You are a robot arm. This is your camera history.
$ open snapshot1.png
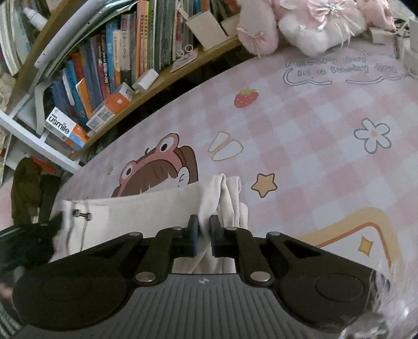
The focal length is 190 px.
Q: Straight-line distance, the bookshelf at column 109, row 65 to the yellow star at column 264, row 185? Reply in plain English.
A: I'd say 43.3 centimetres.
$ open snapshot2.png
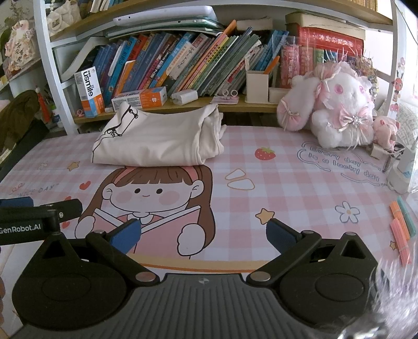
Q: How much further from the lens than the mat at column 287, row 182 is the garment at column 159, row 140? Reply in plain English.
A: Roughly 5.6 centimetres farther from the camera.
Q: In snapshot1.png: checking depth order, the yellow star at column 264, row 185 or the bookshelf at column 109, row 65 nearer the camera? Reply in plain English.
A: The yellow star is the nearer one.
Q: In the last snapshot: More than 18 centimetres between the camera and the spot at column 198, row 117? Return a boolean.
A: True
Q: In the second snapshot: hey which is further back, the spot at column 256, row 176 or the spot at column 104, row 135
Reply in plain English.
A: The spot at column 104, row 135 is farther.
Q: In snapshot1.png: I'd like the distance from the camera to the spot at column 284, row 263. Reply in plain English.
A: It's 6.2 centimetres away.
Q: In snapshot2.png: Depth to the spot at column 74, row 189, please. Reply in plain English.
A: That's 31.0 centimetres.
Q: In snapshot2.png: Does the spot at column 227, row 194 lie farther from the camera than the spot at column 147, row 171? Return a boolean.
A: False
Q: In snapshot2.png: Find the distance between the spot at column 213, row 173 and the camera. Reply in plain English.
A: It's roughly 30.9 centimetres from the lens.
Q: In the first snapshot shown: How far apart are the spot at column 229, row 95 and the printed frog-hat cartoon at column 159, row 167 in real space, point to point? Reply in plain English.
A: Approximately 15.2 centimetres.
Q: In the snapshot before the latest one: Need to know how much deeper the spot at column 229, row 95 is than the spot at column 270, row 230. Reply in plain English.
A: It's 12.2 centimetres farther away.
